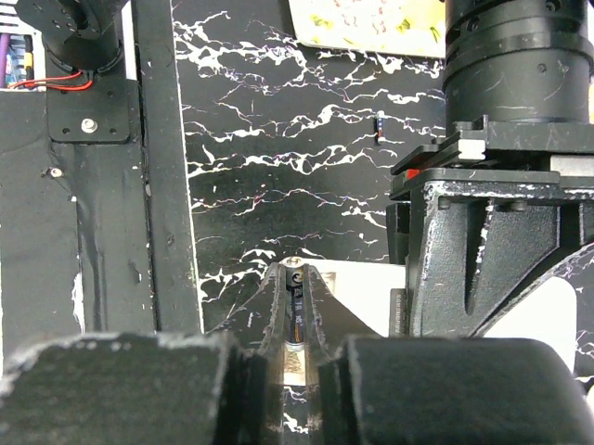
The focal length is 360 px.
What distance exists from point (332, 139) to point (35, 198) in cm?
32.0

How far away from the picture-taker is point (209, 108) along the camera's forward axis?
406 mm

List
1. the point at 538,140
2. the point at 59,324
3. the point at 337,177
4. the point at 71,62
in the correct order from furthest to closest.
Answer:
1. the point at 337,177
2. the point at 71,62
3. the point at 59,324
4. the point at 538,140

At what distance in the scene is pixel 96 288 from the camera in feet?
1.095

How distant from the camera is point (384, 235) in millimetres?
455

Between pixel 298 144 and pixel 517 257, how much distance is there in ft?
1.062

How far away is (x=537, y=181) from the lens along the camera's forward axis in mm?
132

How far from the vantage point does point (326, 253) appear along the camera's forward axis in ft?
1.387

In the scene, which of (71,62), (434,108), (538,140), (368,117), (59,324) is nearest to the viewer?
(538,140)

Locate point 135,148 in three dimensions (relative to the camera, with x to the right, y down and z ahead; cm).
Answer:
(-16.8, -8.0, 37.0)

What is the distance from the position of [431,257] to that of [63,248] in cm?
32.5

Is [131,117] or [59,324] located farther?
[131,117]

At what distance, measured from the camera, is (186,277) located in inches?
14.63

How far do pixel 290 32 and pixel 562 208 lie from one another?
1.364ft

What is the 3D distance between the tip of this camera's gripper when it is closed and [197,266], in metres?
0.244

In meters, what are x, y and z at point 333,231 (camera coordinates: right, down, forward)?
(0.039, 0.006, 0.431)

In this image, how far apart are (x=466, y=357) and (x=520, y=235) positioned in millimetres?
134

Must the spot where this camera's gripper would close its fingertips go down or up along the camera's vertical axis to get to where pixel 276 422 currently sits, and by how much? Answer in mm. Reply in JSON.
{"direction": "down", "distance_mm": 17}

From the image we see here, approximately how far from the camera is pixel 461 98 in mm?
157

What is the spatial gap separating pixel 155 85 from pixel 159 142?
0.066 meters

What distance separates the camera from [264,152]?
41.9 centimetres

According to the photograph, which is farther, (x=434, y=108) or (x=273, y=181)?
(x=434, y=108)

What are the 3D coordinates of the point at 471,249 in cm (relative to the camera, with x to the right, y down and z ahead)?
(6.7, 0.9, 14.3)

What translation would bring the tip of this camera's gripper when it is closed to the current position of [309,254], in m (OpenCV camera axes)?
(0.012, 0.013, 0.266)

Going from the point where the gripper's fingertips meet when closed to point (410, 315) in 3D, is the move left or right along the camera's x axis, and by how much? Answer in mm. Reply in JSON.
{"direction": "right", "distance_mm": 46}

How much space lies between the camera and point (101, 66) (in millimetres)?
355
